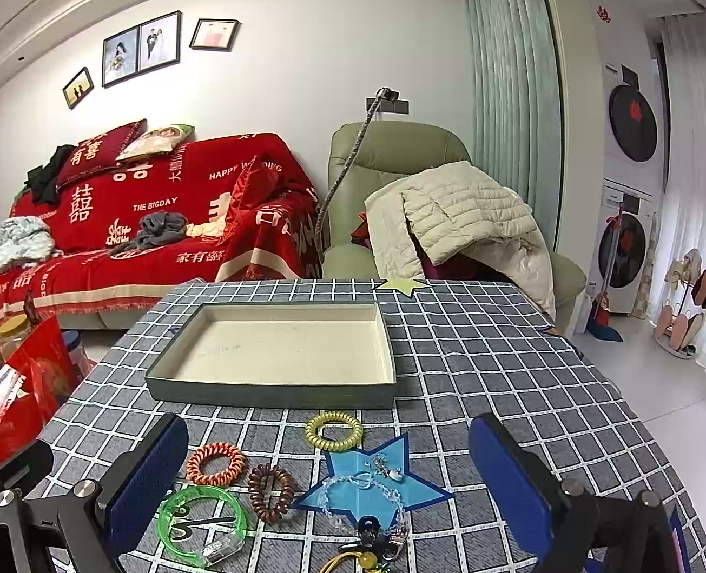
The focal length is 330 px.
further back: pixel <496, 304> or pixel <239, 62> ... Pixel <239, 62>.
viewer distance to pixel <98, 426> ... 279 mm.
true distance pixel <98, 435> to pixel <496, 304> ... 678 mm.
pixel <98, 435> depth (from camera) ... 265 mm.
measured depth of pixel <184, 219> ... 1599 mm.
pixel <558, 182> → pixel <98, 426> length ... 1683 mm.
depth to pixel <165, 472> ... 76 mm.
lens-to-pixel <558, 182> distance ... 1239 mm.
